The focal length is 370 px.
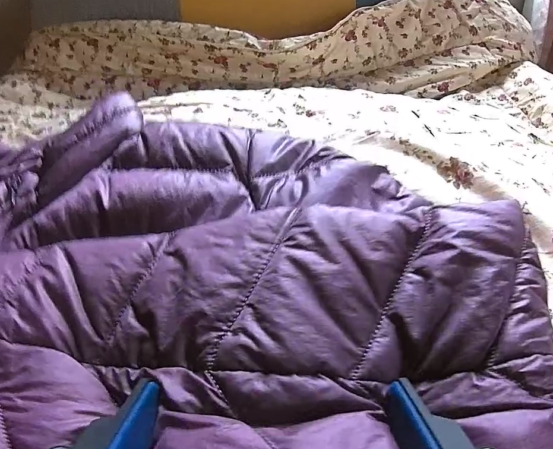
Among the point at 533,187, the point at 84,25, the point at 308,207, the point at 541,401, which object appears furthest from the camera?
the point at 84,25

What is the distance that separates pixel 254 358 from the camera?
114 millimetres

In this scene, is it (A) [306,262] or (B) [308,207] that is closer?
(A) [306,262]

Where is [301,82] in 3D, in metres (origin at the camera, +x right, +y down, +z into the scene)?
(0.052, -0.299, 0.725)

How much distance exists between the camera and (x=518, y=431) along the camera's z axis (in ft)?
0.285

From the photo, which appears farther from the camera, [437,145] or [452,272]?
[437,145]

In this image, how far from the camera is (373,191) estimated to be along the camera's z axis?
0.182 meters

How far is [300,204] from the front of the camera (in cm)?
17.2

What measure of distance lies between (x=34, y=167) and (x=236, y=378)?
212mm

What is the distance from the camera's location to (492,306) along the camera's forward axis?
116mm

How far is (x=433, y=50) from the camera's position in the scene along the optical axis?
2.428ft

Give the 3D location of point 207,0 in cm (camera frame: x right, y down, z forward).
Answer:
(-14.1, -49.3, 67.5)

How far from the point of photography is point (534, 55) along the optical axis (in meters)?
0.688

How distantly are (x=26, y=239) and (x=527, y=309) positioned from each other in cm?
24.7

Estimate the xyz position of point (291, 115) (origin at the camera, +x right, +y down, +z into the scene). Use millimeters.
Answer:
(19, -138, 448)

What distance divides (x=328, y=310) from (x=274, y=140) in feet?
0.401

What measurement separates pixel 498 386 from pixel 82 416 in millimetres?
143

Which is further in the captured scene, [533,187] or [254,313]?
[533,187]

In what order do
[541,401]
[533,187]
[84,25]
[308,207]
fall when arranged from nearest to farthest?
[541,401] → [308,207] → [533,187] → [84,25]

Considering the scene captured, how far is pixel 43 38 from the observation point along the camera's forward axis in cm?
64.5

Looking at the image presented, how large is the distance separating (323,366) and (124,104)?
21.5cm

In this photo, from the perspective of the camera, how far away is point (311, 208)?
0.156 metres

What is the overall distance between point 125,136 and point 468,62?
31.06 inches
